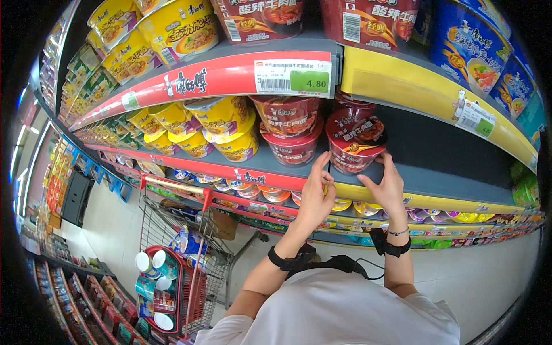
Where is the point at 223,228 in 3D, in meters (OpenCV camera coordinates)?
(-0.313, 0.296, 0.873)

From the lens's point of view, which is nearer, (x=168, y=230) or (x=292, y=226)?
(x=292, y=226)

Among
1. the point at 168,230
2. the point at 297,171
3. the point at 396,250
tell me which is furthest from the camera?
the point at 168,230

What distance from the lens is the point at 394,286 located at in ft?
0.938

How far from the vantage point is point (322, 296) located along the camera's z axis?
220 millimetres

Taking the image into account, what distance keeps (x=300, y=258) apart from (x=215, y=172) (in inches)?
12.73

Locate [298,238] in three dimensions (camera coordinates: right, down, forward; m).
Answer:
(0.031, 0.128, 0.326)

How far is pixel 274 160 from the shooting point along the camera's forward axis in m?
0.449

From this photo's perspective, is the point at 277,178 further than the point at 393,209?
Yes

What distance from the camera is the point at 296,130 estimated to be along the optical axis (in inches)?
12.22

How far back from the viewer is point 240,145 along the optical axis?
40.1 cm

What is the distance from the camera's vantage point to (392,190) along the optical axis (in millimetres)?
308

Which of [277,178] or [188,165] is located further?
[188,165]

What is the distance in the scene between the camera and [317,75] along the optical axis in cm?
15.6

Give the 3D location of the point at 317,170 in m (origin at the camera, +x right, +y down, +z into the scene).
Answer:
(0.069, -0.004, 0.338)

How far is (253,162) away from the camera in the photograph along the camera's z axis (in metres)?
0.452

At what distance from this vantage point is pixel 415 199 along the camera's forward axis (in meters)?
0.350

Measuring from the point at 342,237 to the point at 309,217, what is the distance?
2.761 ft

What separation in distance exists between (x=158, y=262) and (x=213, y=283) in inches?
15.46

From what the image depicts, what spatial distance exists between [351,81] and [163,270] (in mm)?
908

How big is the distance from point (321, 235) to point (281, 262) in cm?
84.3

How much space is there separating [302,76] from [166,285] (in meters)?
0.936

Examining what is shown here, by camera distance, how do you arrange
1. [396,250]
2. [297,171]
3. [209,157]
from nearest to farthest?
[396,250], [297,171], [209,157]
